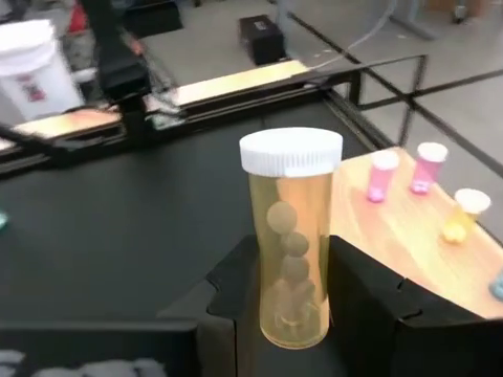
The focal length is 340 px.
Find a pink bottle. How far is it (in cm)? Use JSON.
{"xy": [431, 151], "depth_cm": 38.4}
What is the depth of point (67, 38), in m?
2.513
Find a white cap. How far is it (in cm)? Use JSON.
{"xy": [291, 152], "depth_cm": 8.2}
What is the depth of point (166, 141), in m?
0.614
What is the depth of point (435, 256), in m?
0.356
